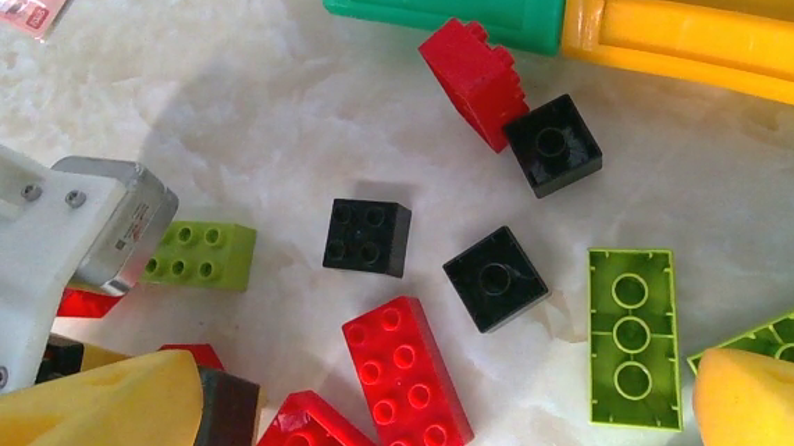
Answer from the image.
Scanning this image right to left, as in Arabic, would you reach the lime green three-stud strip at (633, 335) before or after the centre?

before

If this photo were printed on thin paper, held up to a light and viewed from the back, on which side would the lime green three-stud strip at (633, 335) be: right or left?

left

